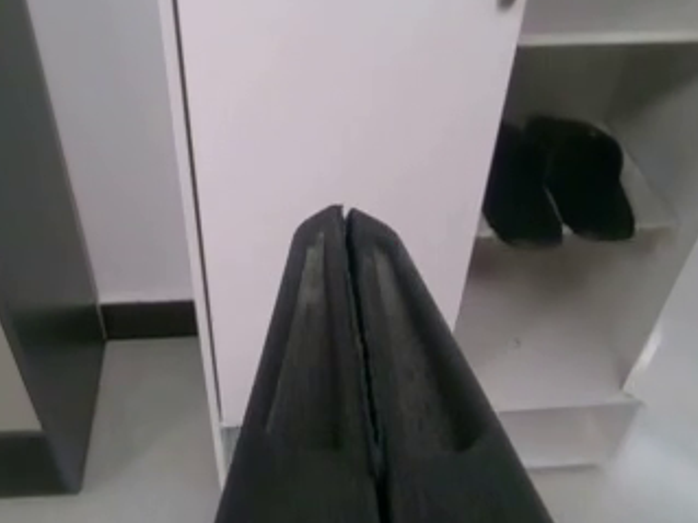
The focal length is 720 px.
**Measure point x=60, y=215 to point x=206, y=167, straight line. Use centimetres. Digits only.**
27.8

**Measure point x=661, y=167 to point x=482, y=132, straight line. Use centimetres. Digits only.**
23.9

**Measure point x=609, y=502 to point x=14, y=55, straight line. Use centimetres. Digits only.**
69.2

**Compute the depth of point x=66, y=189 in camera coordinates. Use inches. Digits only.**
27.1

